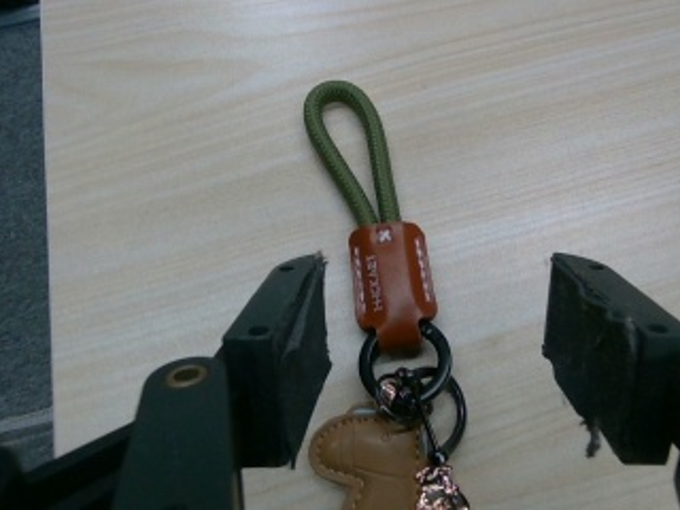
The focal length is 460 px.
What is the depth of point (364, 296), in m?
0.144
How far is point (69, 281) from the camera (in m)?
0.155
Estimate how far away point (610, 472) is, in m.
0.135
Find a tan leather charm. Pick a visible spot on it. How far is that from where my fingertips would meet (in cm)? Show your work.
Where the fingertips would meet: pixel (441, 286), depth: about 11.4 cm
Tan leather charm: pixel (366, 455), depth: about 12.7 cm
Forward = object depth - fingertip depth = 12.7 - 11.4 = 1.3 cm
Right of the fingertips: about -1.9 cm
Down from the fingertips: about 4.8 cm
Distance = sqrt(forward^2 + right^2 + down^2) = sqrt(1.3^2 + (-1.9)^2 + 4.8^2) = 5.3 cm
